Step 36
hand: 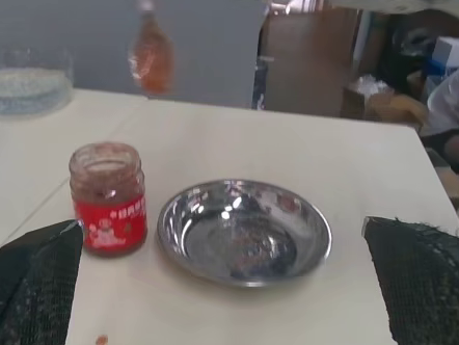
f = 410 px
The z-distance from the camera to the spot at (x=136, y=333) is 26.6 cm.
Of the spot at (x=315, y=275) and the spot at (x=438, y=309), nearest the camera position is the spot at (x=438, y=309).
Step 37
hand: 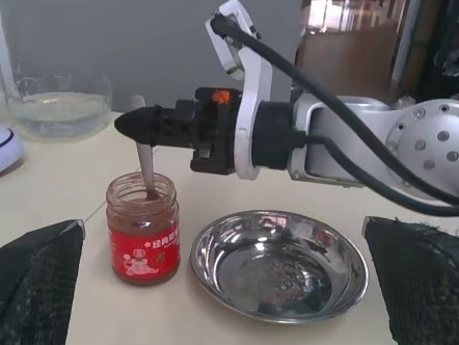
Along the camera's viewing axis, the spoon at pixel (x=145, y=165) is 30.3 cm out.
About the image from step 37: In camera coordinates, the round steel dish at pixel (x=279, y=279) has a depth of 34.5 cm.
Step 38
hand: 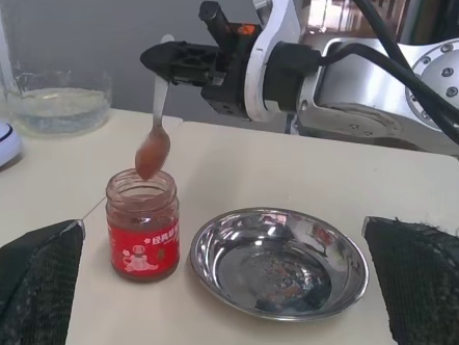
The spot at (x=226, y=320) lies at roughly 30.4 cm from the camera.
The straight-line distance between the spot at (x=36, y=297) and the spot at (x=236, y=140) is 55.4 cm.
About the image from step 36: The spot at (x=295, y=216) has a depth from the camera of 37.1 cm.
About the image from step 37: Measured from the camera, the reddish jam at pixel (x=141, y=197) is 30.7 cm away.
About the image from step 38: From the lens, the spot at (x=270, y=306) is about 31.6 cm away.
